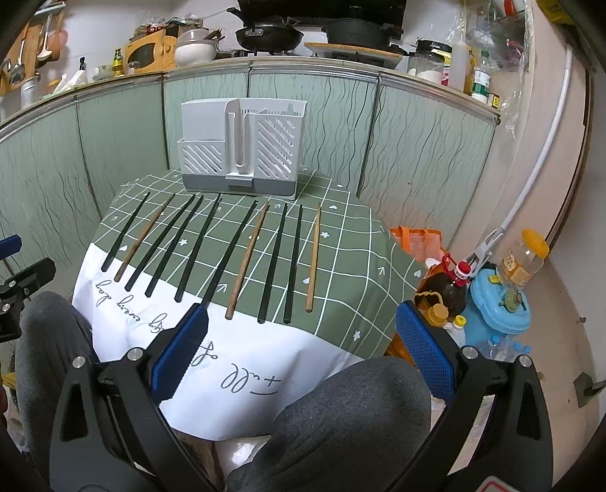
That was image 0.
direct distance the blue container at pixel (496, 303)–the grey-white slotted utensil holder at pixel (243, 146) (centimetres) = 80.6
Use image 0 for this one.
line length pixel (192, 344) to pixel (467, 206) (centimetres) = 94.1
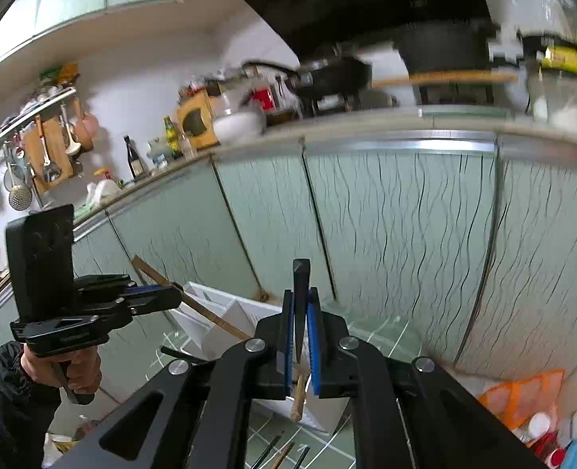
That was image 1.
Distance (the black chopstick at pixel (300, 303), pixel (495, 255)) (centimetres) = 46.6
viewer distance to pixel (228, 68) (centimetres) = 98.3
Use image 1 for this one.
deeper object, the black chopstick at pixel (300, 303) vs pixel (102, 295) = pixel (102, 295)
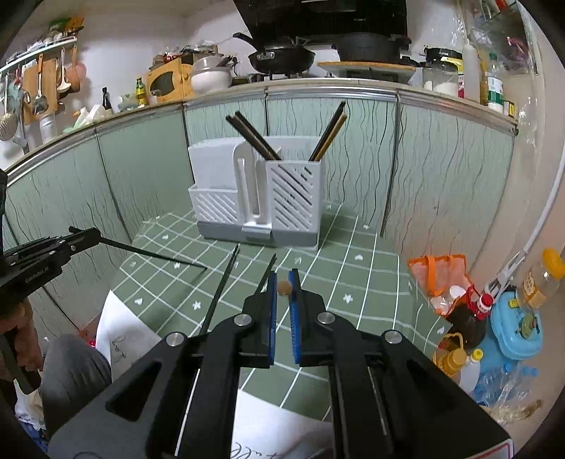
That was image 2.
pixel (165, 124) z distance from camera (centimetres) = 80.2
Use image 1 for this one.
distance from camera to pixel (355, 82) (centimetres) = 66.8
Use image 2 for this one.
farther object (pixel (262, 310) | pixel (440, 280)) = pixel (440, 280)
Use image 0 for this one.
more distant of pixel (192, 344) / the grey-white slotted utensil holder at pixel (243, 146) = grey-white slotted utensil holder at pixel (243, 146)
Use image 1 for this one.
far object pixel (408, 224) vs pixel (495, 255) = pixel (408, 224)
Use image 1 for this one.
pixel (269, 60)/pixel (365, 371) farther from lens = pixel (269, 60)
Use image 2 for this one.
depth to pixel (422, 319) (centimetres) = 25.1
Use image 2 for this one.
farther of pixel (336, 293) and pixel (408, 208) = pixel (408, 208)
